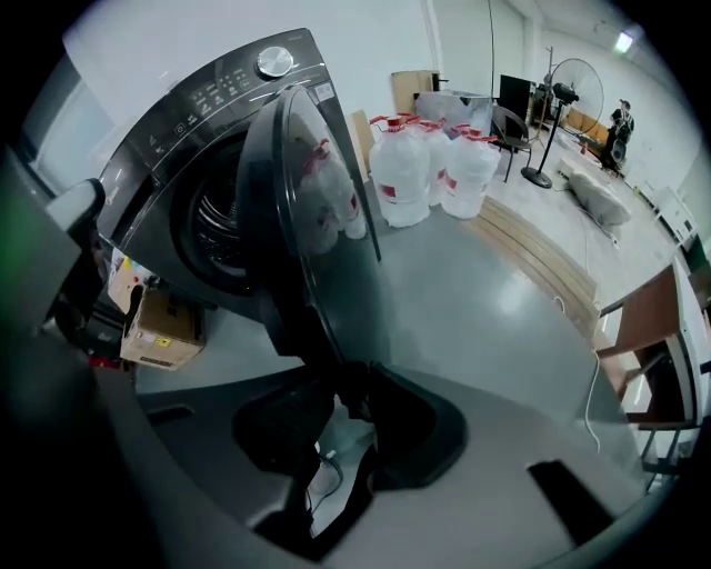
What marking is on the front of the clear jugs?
A small red label
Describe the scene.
A dark front-loading washing machine stands with its round door open, next to several large clear plastic jugs with red handles. Behind them is a white-walled room with a standing fan, a chair and various items on the floor. The gripper's dark fingers are visible at the bottom of the fisheye view.
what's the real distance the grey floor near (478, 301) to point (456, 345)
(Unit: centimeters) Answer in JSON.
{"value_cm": 23.1}
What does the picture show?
A wide-angle gripper view of an open dark washing machine beside large clear plastic jugs in a cluttered room.
